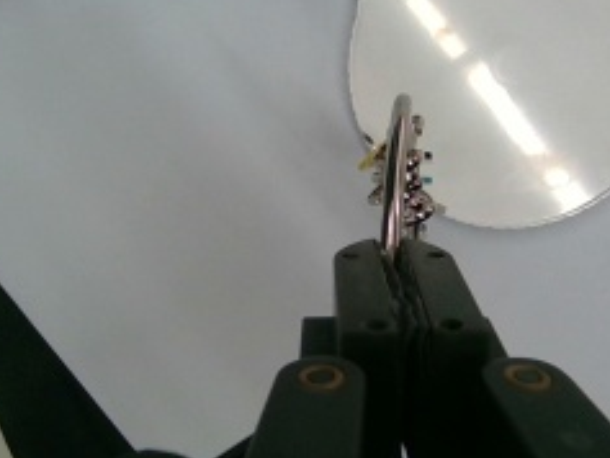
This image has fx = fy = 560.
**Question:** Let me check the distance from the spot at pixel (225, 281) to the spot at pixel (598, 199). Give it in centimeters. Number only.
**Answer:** 21.6

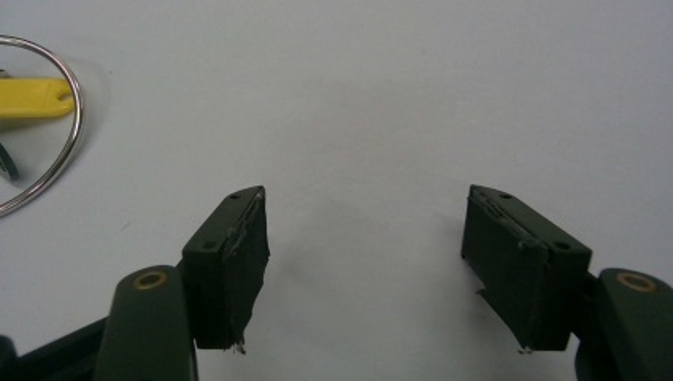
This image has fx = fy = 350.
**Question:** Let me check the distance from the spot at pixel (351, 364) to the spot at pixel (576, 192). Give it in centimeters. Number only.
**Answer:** 9.2

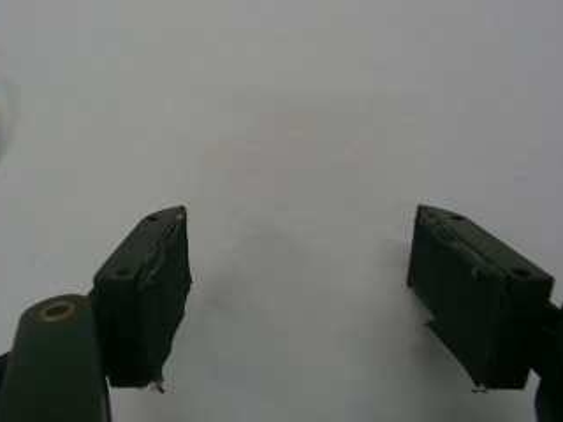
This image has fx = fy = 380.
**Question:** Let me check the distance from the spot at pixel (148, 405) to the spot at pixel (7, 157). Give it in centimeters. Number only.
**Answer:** 11.0

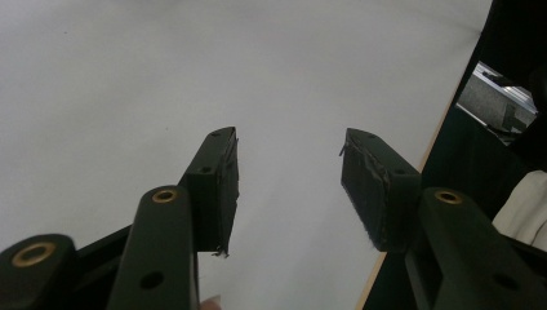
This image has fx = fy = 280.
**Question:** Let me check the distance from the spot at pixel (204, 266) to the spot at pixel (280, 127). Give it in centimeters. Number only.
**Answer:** 11.2

